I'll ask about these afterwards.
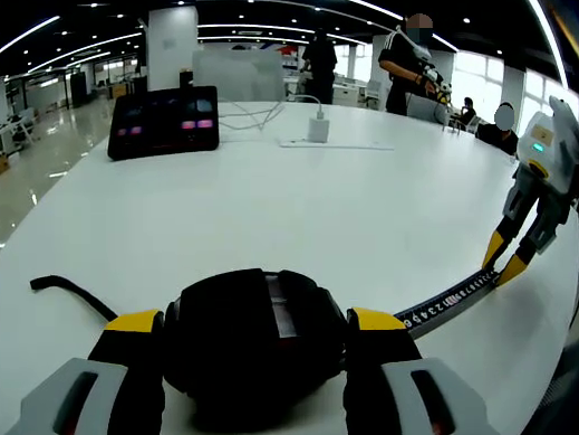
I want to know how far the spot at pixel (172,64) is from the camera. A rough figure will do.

3.5 m

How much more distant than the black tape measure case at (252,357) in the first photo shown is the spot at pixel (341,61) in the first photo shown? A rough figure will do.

5.1 m

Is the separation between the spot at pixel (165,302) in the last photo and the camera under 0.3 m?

yes

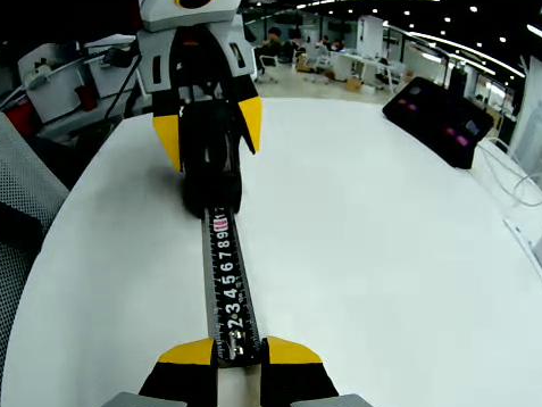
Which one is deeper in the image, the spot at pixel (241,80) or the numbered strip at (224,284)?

the spot at pixel (241,80)

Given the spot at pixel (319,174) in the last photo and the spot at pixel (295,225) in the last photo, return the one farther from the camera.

the spot at pixel (319,174) in the last photo

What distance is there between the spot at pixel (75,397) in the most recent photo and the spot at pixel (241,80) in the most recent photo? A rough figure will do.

0.3 m

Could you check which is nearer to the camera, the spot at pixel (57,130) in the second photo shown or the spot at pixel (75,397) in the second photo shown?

the spot at pixel (75,397) in the second photo shown

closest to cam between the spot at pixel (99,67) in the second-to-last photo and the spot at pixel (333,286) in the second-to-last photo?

the spot at pixel (333,286) in the second-to-last photo

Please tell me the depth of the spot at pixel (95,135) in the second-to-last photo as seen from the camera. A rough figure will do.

2.6 m

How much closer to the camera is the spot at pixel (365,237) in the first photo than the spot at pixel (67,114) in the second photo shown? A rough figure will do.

0.6 m

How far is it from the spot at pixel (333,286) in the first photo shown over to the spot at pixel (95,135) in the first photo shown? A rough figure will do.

4.0 m

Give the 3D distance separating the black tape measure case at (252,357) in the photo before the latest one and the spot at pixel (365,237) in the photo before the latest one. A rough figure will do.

0.2 m

